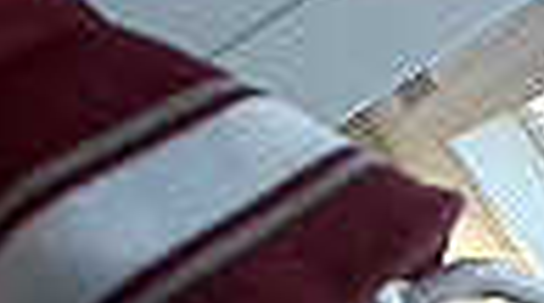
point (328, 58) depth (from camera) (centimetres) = 42
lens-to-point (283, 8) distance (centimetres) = 41
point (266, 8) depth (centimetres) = 41
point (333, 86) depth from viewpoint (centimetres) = 42
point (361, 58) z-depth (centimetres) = 42
